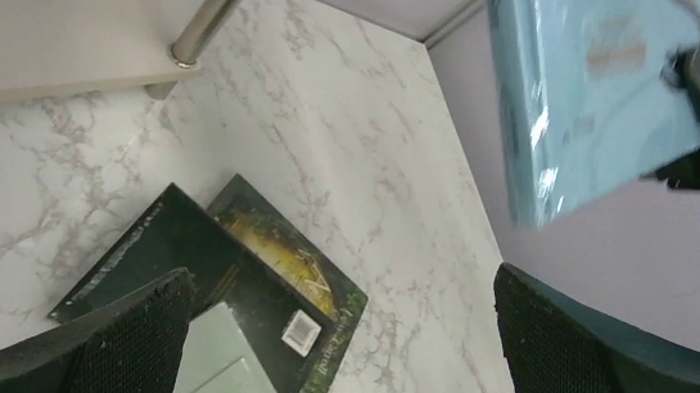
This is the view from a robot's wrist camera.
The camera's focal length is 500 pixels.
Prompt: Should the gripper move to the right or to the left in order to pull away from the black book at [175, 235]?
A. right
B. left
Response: A. right

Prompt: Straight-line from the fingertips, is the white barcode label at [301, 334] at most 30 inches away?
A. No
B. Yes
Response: B. Yes

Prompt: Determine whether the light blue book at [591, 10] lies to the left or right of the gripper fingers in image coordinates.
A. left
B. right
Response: B. right

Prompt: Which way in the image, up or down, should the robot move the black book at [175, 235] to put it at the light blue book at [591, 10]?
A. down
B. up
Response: B. up

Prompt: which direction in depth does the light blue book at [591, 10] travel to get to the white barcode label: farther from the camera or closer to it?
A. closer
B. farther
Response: B. farther

